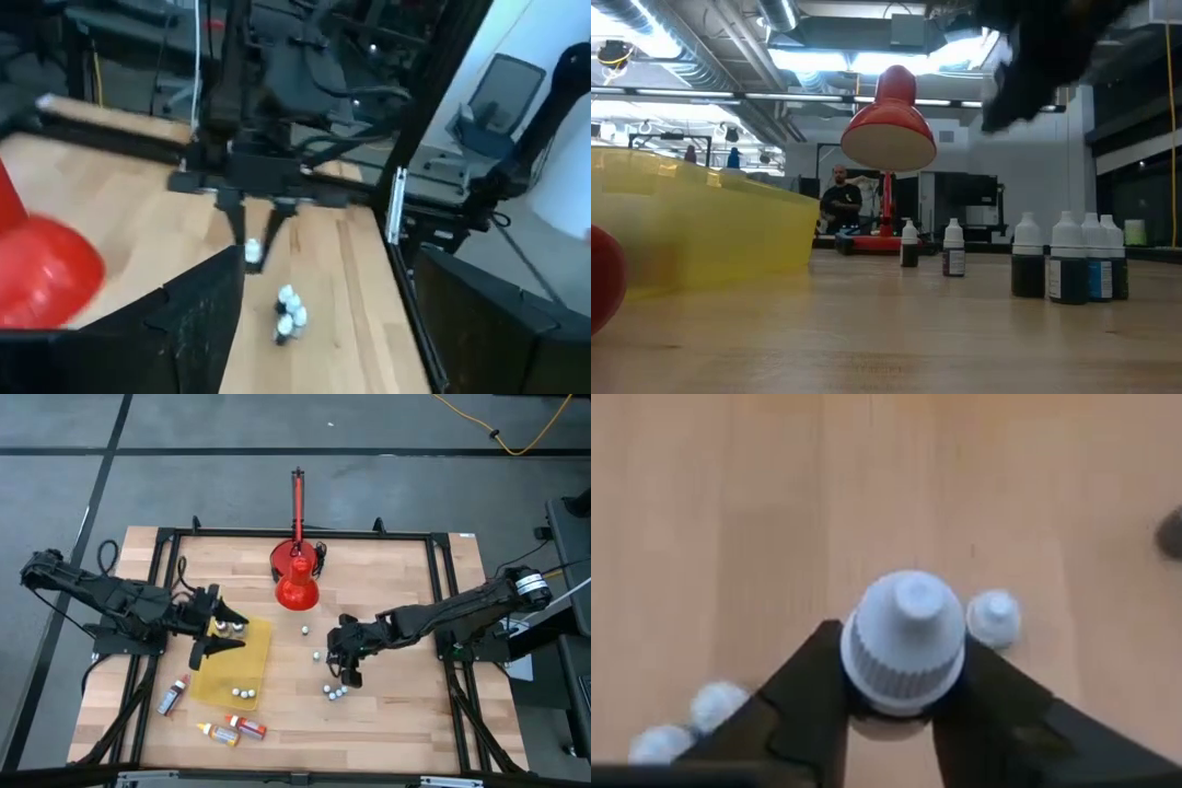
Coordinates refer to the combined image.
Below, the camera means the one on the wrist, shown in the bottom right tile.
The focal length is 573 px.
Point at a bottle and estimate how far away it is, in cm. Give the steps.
Pixel: (903, 651)
Edges: (857, 690), (955, 592)
Apparent span = √((955 - 857)² + (690 - 592)²) = 139 px
True span ≈ 1.9 cm
Depth = focal length · true span / apparent span = 573 · 1.9 / 139 = 7.8 cm
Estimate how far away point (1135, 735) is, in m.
0.196
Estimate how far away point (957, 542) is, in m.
0.226
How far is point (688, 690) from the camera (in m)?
0.225
